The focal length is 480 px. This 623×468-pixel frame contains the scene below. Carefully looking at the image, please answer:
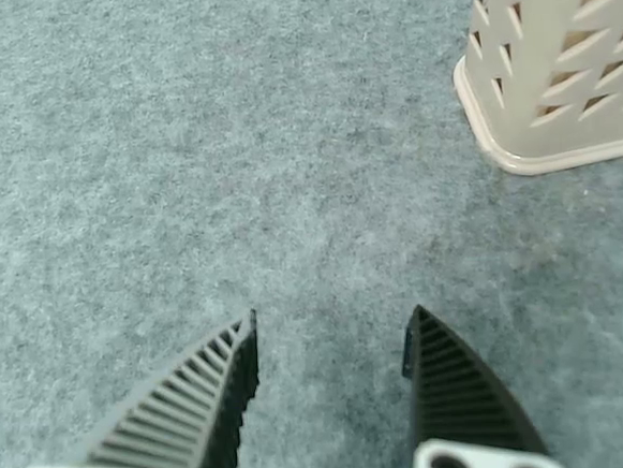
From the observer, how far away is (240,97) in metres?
0.220

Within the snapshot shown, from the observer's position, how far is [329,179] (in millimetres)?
192

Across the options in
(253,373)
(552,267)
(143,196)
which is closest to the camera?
(253,373)

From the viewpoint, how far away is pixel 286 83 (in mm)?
219

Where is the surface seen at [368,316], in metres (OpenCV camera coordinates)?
(0.019, 0.028, 0.165)

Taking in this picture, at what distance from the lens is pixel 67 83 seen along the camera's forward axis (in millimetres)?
248

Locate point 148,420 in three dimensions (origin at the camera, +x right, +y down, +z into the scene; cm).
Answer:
(-3.0, 3.4, 8.8)

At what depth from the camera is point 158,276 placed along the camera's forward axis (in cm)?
18.6

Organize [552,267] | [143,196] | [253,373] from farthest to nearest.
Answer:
[143,196], [552,267], [253,373]

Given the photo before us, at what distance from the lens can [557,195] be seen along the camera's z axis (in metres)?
0.171

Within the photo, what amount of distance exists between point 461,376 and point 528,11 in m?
0.102

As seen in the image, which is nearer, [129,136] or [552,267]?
[552,267]

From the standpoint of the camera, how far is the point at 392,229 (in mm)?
177

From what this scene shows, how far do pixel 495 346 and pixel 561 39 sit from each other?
0.090 m

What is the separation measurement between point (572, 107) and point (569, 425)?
0.096 metres

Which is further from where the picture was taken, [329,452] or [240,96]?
[240,96]

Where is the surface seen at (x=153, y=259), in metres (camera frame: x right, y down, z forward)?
(-0.062, 0.010, 0.190)

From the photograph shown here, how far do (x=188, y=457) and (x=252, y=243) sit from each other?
110 millimetres

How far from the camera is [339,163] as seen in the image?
0.637 ft

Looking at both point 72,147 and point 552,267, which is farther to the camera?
point 72,147

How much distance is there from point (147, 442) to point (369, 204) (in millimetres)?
122

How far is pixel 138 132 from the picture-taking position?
8.73 inches

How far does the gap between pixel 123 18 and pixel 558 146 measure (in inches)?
8.88
